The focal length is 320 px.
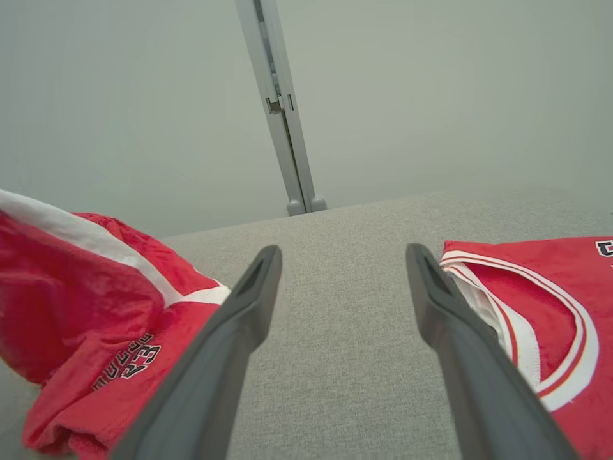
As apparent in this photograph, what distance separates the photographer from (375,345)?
26.4 cm

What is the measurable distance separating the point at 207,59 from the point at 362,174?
0.442m

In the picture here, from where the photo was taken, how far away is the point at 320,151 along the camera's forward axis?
789 millimetres

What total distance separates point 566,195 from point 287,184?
60.5 centimetres

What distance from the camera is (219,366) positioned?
6.9cm

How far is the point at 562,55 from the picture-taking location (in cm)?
63.5

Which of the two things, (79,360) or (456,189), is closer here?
(79,360)

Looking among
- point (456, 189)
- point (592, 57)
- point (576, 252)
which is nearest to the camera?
point (576, 252)

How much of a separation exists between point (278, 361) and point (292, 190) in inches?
24.53

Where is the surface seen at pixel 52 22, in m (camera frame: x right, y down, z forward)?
(-0.527, -0.431, 0.665)

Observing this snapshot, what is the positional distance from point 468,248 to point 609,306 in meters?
0.118

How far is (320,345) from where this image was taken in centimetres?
27.5

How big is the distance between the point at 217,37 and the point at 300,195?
1.323 feet

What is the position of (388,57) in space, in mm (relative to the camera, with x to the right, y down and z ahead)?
(179, -374, 669)

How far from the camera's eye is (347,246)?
0.394m

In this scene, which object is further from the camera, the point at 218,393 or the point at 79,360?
the point at 79,360

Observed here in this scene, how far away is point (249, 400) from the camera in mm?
248

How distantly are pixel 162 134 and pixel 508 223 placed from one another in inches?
29.89

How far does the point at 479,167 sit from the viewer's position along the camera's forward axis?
782mm

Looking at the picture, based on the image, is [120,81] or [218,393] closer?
[218,393]

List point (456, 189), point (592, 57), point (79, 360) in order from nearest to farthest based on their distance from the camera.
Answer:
point (79, 360) < point (456, 189) < point (592, 57)

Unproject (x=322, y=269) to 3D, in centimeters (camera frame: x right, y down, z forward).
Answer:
(1.9, 4.5, 36.2)

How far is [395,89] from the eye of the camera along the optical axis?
27.59 inches
